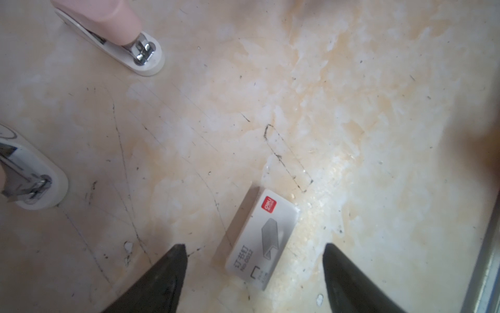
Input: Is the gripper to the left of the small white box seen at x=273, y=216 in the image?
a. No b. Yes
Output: b.
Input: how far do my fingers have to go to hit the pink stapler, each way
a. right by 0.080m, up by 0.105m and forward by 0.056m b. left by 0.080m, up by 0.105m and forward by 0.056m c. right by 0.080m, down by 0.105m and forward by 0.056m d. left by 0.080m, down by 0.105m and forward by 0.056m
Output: b.
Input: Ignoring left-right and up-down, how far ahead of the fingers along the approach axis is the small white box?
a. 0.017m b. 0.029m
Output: b.
